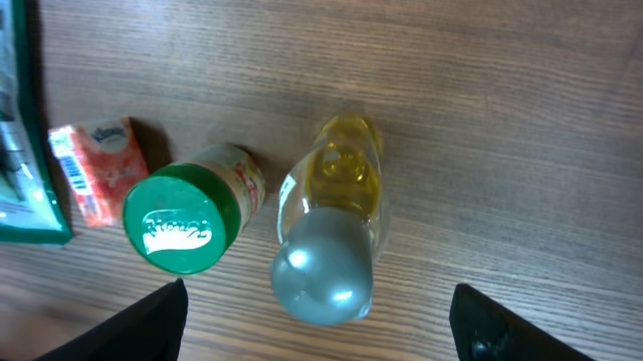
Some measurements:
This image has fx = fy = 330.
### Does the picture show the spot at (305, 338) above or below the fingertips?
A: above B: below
B

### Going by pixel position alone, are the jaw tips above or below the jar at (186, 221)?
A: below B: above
A

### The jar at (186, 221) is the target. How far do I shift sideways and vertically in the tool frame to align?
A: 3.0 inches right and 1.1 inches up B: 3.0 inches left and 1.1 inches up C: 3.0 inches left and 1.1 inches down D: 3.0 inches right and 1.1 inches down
C

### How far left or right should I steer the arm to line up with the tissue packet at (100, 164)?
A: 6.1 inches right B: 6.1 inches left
B

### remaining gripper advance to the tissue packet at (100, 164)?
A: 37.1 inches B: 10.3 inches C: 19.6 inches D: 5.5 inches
D

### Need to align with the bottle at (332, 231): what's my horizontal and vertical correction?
0.2 inches right and 0.6 inches up

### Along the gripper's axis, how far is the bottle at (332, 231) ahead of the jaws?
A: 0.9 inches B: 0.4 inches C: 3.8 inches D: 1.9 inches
B

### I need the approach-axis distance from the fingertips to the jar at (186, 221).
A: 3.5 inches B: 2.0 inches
A

